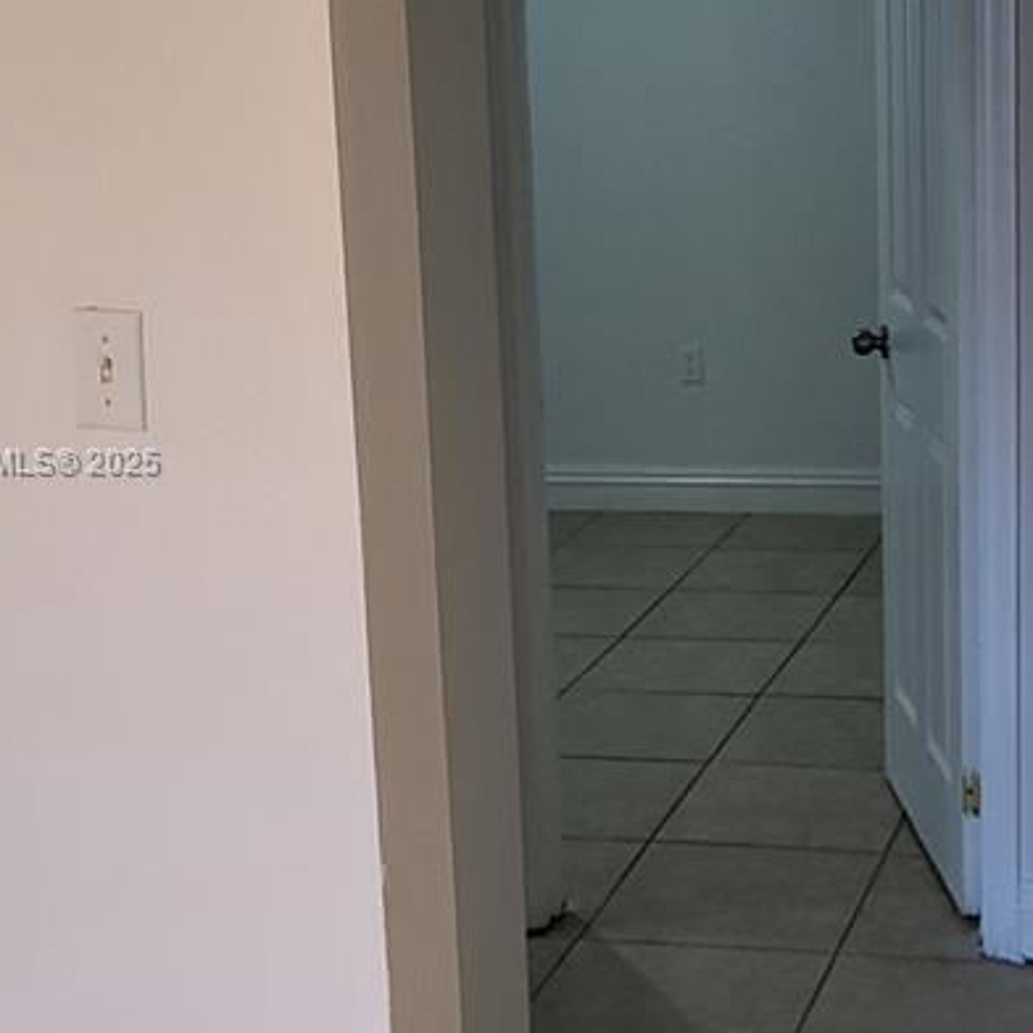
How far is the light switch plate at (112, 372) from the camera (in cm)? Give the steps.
Opposite edges: (110, 307), (114, 436)
Physical size ≈ 12.1 cm
Apparent size = sqrt((114 - 110)^2 + (436 - 307)^2) = 129 px
Focal length ≈ 2370 px
Distance = focal length * physical size / apparent size = 2370 * 12.1 / 129 = 222.3 cm
